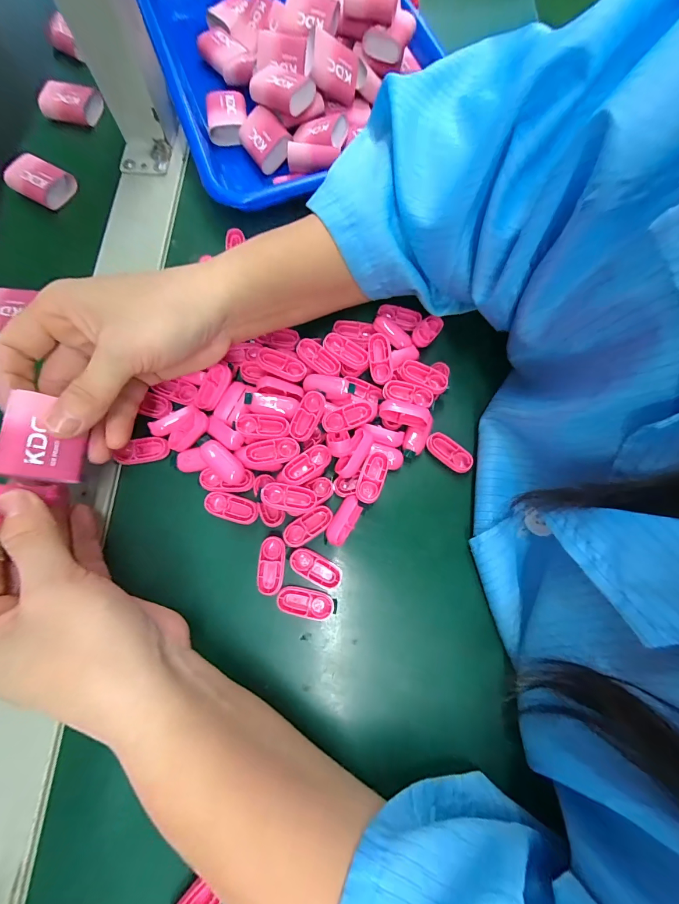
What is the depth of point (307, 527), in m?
0.219
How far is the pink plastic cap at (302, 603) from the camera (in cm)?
21.2
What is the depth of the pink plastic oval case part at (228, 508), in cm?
22.3
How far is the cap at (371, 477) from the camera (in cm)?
22.7
